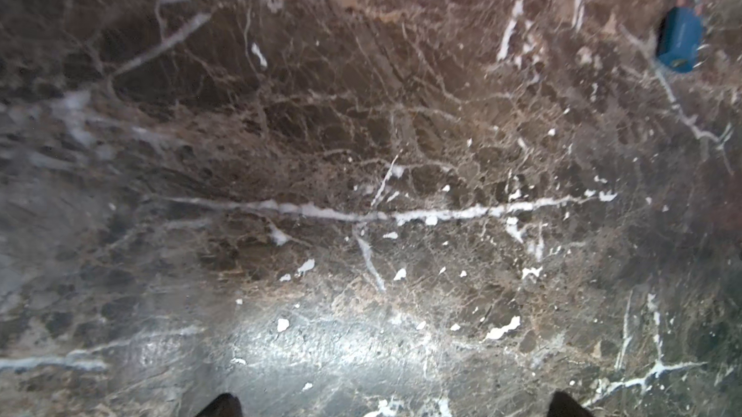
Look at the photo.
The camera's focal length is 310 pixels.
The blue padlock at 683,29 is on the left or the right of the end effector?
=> Right
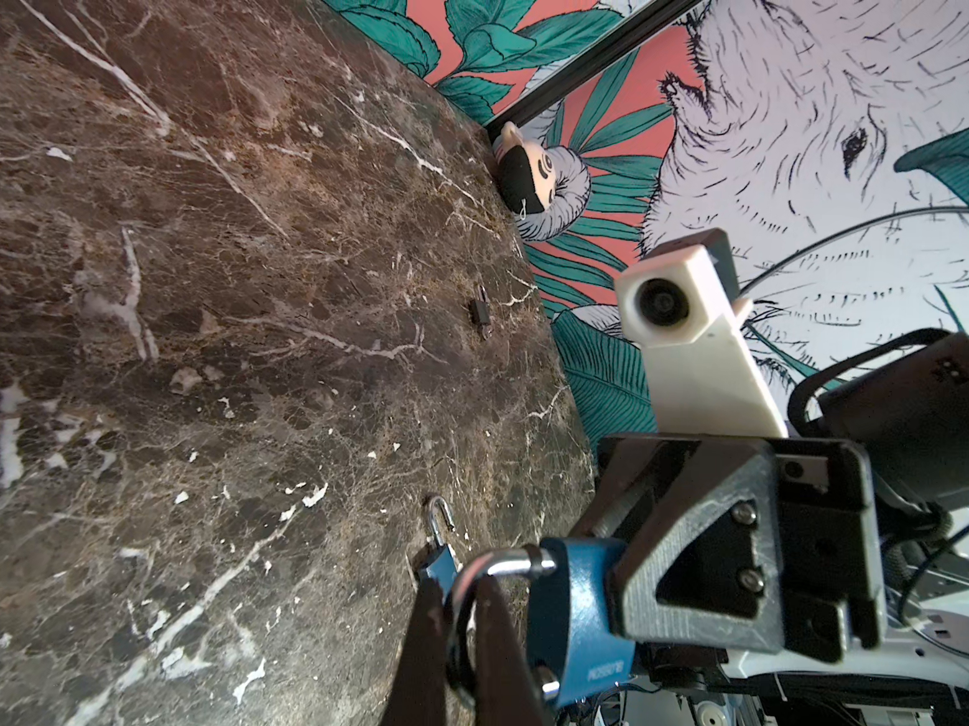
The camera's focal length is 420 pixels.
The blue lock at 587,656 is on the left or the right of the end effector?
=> Right
